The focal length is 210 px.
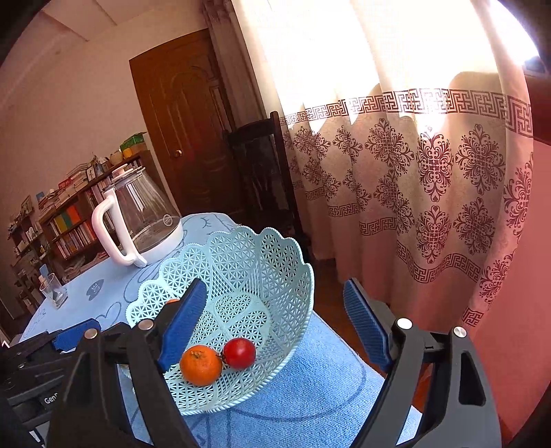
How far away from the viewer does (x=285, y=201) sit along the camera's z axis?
48.66 inches

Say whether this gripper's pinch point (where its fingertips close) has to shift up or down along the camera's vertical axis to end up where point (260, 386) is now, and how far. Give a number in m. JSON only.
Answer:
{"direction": "down", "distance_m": 0.057}

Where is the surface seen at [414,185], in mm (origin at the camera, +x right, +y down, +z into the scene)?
(315, -89, 391)

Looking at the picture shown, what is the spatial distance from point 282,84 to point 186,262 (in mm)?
926

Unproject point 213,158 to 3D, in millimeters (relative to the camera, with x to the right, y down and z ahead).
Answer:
(-556, -631, 1856)

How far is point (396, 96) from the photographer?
331mm

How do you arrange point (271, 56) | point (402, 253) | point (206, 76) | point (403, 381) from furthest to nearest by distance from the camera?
point (206, 76)
point (271, 56)
point (402, 253)
point (403, 381)

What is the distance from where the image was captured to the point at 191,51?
138.1 centimetres

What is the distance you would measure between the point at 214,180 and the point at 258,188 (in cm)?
83.5

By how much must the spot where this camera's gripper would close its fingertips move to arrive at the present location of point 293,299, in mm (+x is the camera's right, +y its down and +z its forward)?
(18, 33, 60)

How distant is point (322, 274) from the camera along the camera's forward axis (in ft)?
3.695

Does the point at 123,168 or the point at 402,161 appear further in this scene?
the point at 402,161

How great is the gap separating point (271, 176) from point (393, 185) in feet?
2.466

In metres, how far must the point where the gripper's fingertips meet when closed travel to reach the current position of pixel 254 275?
0.122

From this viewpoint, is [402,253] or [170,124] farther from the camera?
[170,124]

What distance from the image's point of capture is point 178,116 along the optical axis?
1.609 meters

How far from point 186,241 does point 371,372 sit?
0.404 m

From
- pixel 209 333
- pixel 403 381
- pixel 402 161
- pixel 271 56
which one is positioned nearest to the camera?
pixel 403 381

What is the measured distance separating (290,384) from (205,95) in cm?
208.0

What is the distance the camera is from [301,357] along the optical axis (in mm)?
156

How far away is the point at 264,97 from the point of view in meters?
1.055

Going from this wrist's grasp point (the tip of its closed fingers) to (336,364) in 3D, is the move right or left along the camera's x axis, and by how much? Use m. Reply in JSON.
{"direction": "right", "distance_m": 0.051}

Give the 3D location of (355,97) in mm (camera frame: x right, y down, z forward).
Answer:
(230, -356, 478)

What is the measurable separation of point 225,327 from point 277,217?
3.522 feet

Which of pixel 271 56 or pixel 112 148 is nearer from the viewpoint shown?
pixel 271 56

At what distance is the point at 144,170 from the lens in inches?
14.55

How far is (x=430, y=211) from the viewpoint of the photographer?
1.130ft
